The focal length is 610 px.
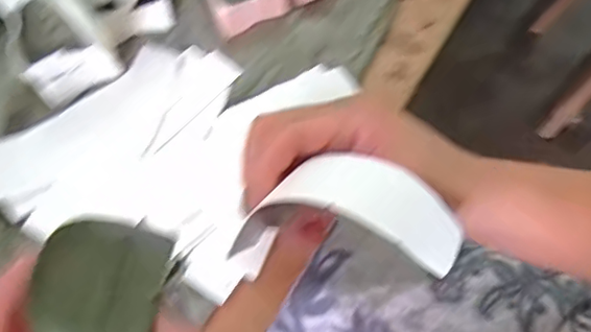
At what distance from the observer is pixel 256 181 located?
0.296 m

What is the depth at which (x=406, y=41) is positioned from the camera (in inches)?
15.55

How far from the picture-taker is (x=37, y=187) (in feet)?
1.157

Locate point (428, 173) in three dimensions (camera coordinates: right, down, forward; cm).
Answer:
(6.5, 0.4, 29.9)

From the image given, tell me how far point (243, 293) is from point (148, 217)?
6.9 centimetres

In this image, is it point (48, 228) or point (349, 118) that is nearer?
point (349, 118)

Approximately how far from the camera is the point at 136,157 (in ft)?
1.191

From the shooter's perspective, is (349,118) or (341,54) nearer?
(349,118)

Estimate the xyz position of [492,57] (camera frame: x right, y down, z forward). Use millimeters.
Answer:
(401, -220, 1248)

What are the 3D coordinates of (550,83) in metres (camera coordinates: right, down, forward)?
(0.512, -0.166, 1.229)

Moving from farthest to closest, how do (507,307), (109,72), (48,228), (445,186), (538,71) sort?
(538,71), (507,307), (109,72), (48,228), (445,186)

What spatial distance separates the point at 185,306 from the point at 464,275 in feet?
0.767

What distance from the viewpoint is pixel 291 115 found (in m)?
0.308

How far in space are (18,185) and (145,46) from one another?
0.381 feet

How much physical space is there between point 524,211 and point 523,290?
0.151 meters

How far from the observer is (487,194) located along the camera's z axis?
1.018ft

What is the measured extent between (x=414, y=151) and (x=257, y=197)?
8.0cm

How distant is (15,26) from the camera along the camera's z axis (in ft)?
1.116

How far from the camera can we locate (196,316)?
32.6 cm

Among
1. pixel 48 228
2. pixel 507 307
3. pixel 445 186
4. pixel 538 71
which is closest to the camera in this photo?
pixel 445 186

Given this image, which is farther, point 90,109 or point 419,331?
point 419,331

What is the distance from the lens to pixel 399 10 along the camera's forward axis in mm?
409

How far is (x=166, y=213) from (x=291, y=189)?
10.2 centimetres
